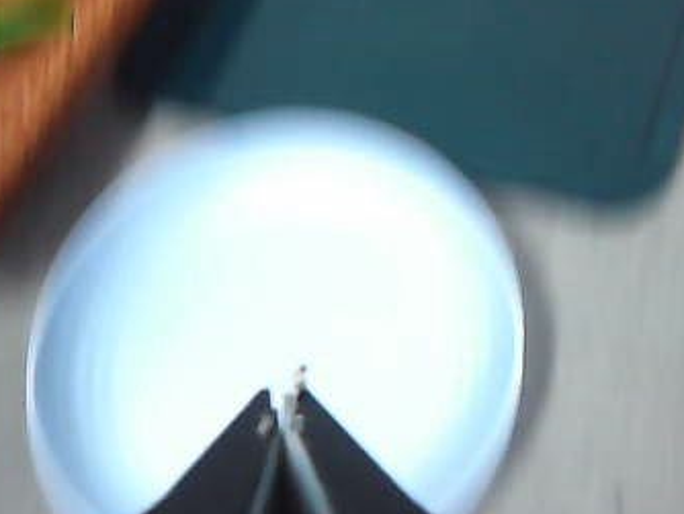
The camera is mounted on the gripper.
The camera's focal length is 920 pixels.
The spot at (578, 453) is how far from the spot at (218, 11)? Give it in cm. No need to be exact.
27 centimetres.
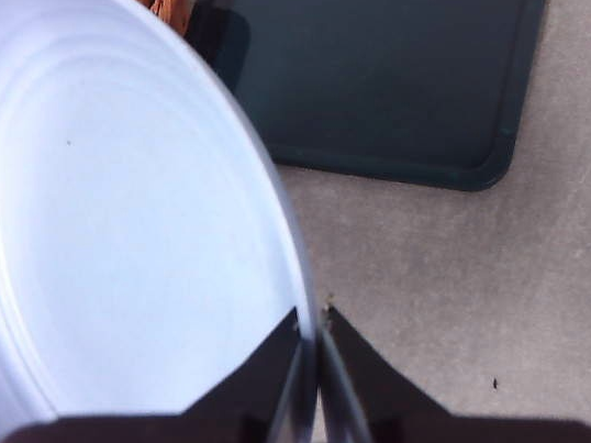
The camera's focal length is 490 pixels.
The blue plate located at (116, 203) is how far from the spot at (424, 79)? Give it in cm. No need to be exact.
24 centimetres.
